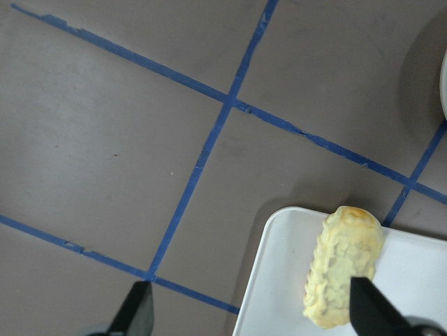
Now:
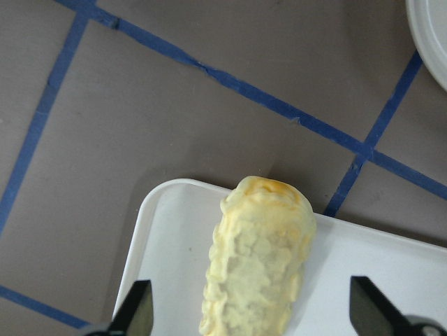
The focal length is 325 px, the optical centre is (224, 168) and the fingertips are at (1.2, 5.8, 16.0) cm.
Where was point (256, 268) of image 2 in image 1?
[347, 263]
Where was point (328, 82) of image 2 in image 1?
[386, 140]
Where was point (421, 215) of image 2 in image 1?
out of view
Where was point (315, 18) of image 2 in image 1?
[378, 100]
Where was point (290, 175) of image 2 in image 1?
[361, 200]
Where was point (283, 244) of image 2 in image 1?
[365, 249]
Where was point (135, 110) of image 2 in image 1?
[259, 163]
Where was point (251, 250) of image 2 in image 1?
[344, 253]
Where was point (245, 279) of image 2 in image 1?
[339, 270]
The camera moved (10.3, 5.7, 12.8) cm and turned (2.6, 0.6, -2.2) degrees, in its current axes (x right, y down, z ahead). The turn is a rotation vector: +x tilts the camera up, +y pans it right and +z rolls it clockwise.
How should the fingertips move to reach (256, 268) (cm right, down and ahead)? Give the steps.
In image 1: (347, 263)
Lens distortion: small
With the camera's turn undone = (347, 263) rotated by (-2.6, -0.6, 2.2) degrees = (341, 283)
Disparity in x = 341 - 256 = 85 px
Pixels from centre = 341 - 224 = 117 px
Depth = (focal length * move right - pixels from centre * move ahead) / disparity = (325 * 10.3 - 117 * 12.8) / 85 = (3347.5 - 1497.6) / 85 = 1849.9 / 85 = 21.8 cm
Right of the camera = (x - centre x) * depth / focal length = (256 - 224) * 21.8 / 325 = 2.1 cm
Down from the camera = (y - centre y) * depth / focal length = (268 - 168) * 21.8 / 325 = 6.7 cm
Offset = (right, down, depth) - fingertips = (2.1, 6.7, 21.8) - (1.2, 5.8, 16.0) = (0.9, 0.9, 5.8) cm
Is that point where the fingertips would close? no
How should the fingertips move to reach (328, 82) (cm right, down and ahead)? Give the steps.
In image 1: (386, 140)
Lens distortion: small
With the camera's turn undone = (386, 140) rotated by (-2.6, -0.6, 2.2) degrees = (382, 161)
Disparity in y = 161 - 82 = 79 px
Pixels from centre = 161 - 168 = -7 px
Depth = (focal length * move down - pixels from centre * move ahead) / disparity = (325 * 5.7 - (-7) * 12.8) / 79 = (1852.5 - (-89.6)) / 79 = 1942.1 / 79 = 24.6 cm
Right of the camera = (x - centre x) * depth / focal length = (328 - 224) * 24.6 / 325 = 7.9 cm
Down from the camera = (y - centre y) * depth / focal length = (82 - 168) * 24.6 / 325 = -6.5 cm
Offset = (right, down, depth) - fingertips = (7.9, -6.5, 24.6) - (1.2, 5.8, 16.0) = (6.7, -12.3, 8.6) cm
Is that point where the fingertips would close? no
